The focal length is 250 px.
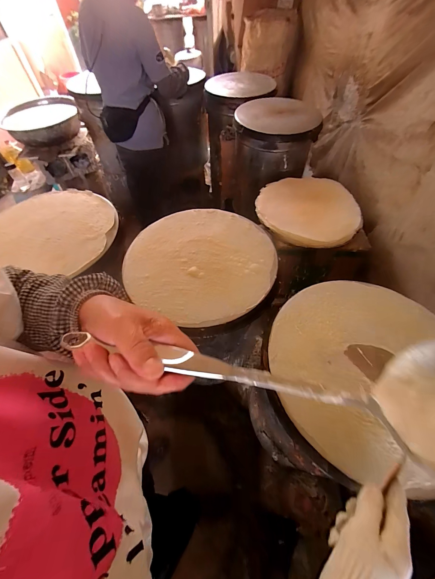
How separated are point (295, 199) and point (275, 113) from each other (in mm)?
476

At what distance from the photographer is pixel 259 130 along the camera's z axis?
1087 mm

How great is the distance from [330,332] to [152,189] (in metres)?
1.923

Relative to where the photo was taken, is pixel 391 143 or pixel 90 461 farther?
pixel 391 143

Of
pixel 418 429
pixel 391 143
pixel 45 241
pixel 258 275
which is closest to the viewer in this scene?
pixel 418 429

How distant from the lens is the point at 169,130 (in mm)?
1683

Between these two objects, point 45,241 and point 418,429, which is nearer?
point 418,429

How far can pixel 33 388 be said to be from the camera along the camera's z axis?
24.7 centimetres

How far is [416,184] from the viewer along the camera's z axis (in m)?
0.831

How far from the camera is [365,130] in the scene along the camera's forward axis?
1.064 meters

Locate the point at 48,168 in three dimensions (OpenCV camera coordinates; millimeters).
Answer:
(-1257, -902, 1852)

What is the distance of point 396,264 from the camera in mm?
978

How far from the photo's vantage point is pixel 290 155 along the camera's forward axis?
44.91 inches

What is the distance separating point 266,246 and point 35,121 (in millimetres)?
2354

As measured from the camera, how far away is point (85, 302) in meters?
0.239

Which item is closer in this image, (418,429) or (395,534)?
(418,429)

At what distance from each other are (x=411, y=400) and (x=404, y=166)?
0.978 metres

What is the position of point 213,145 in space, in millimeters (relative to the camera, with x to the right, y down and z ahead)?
(-23, -912, 1571)

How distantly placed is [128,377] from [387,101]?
1.275m

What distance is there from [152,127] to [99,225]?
3.161 ft

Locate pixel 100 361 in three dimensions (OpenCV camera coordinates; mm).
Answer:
(-93, 58, 197)

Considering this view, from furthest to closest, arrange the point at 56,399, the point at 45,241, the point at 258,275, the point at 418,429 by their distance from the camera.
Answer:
the point at 45,241 → the point at 258,275 → the point at 56,399 → the point at 418,429

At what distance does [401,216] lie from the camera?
0.892 meters
